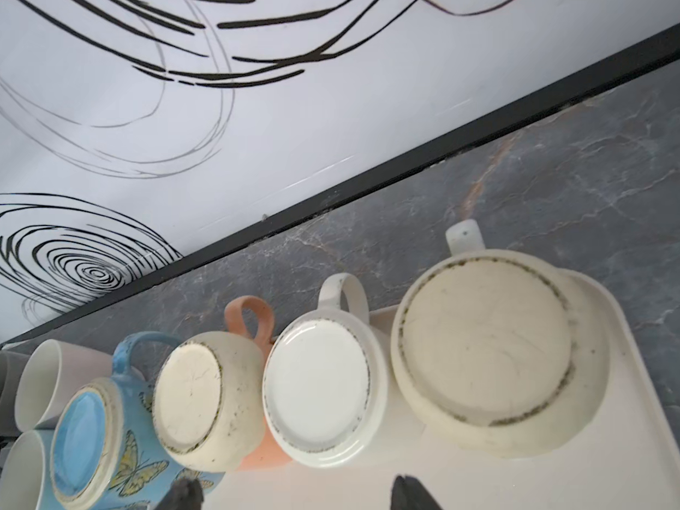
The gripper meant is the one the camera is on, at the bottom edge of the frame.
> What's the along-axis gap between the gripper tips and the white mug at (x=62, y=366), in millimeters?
210
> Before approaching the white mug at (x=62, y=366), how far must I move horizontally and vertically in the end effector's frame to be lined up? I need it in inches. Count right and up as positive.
-8.3, -5.0
